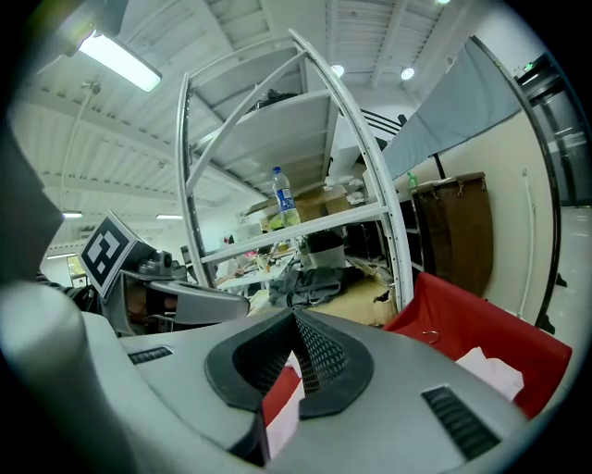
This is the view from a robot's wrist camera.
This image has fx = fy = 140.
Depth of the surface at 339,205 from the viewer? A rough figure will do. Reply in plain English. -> I'd say 26 inches.
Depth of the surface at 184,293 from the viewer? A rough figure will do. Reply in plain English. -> I'd say 4 inches.
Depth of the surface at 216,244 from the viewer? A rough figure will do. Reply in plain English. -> I'd say 193 inches.
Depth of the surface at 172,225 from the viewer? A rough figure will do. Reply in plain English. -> I'd say 192 inches.
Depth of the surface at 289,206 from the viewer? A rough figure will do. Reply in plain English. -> I'd say 20 inches.
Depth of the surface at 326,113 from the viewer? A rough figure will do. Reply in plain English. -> I'd say 19 inches.
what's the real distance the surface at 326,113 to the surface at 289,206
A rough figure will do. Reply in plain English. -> Best guess: 18 inches.
